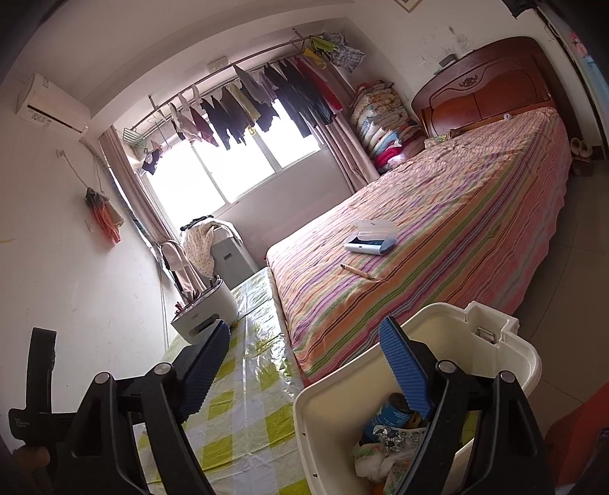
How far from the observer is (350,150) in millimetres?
2684

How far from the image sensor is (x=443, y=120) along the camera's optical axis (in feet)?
5.447

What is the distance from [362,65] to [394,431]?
333.3 cm

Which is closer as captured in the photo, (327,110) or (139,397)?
(139,397)

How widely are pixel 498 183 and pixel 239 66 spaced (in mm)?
2739

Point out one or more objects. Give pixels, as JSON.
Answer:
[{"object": "bin", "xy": [499, 345]}]

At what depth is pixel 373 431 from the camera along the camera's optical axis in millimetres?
226

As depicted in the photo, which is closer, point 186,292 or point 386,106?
point 186,292

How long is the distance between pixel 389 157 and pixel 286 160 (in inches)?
51.28

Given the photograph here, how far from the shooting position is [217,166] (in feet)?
8.738

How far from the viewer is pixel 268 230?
285.6cm

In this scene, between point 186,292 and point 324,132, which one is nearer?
point 186,292

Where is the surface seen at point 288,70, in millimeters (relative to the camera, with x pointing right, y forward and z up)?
(-184, 2046, 2176)

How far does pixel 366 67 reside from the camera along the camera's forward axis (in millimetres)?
2118

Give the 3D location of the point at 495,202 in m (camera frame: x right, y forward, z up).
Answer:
(0.473, 0.426, 0.141)

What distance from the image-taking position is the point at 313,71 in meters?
2.072

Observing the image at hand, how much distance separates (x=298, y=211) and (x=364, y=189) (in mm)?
1359

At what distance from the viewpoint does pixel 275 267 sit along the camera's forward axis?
1094mm
